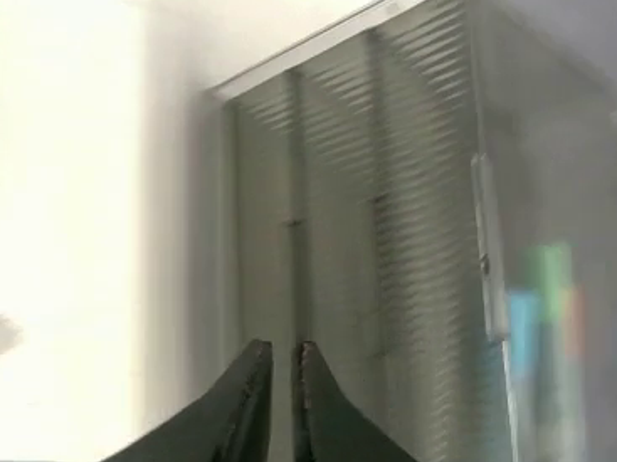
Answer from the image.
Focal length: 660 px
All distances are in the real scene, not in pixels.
Operator: I'd like to know the distance between the spot at pixel (557, 167) and the spot at pixel (397, 385).
Robot: 20.6 cm.
Operator: Where along the depth axis is the spot at pixel (557, 167), counting from the camera?
Robot: 40.9 cm.
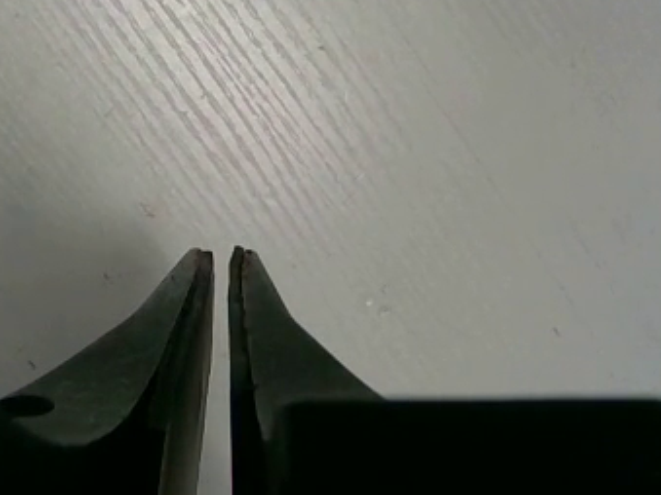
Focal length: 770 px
Operator: I'd like to know the distance between the spot at pixel (92, 75) and the spot at pixel (583, 351).
Robot: 17.2 cm.
Operator: Where along the depth axis is the spot at pixel (92, 75), counting from the camera?
Robot: 19.9 cm.
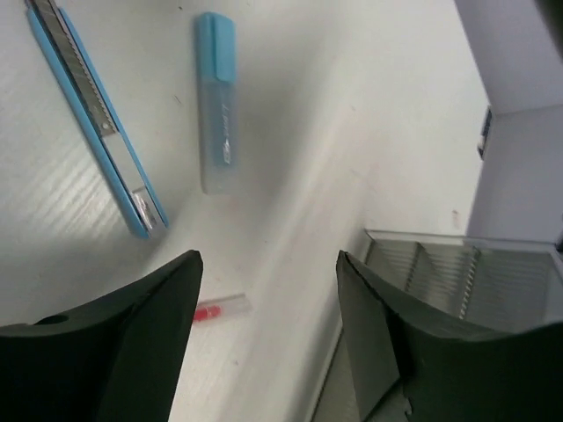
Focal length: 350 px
Operator: I'd like to know the distance between the spot at pixel (459, 283) and the spot at pixel (295, 34).
Robot: 24.8 cm.
Operator: Where along the depth axis is the spot at pixel (295, 34), counting from the camera?
Robot: 28.2 cm.
